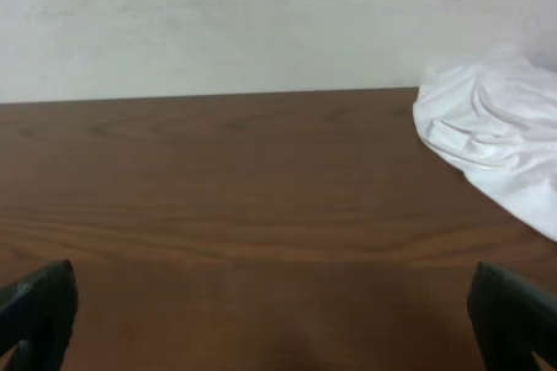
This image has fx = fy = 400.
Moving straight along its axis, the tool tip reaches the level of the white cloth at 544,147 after 265 millimeters.
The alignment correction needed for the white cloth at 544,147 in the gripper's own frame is 251 millimeters right and 82 millimeters down.
